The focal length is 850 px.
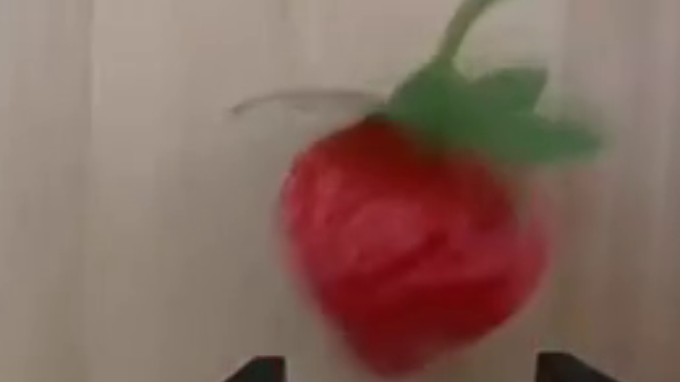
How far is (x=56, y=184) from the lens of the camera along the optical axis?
13.0 cm

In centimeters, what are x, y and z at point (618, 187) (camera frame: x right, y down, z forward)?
(3.7, 0.0, 11.5)

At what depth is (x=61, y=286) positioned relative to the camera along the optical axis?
0.13m

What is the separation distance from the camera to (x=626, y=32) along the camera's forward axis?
115 millimetres

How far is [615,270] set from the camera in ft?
0.38

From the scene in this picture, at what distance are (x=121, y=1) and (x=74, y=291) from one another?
0.04m

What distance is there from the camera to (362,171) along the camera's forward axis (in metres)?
0.10

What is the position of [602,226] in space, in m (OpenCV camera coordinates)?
(0.035, 0.005, 0.115)

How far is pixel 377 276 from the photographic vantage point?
0.10 m

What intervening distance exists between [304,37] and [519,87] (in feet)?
0.10

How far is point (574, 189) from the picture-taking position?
0.379 ft

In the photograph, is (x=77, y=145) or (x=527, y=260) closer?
(x=527, y=260)

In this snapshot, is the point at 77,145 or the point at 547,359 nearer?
the point at 547,359

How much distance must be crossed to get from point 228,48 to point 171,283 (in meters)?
0.04

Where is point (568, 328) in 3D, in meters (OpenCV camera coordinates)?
(0.031, 0.019, 0.115)

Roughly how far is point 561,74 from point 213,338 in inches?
2.45

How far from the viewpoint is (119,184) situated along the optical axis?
128mm

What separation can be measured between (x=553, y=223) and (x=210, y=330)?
5.2 centimetres

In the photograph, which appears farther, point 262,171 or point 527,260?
point 262,171

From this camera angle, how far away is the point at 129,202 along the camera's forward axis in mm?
128
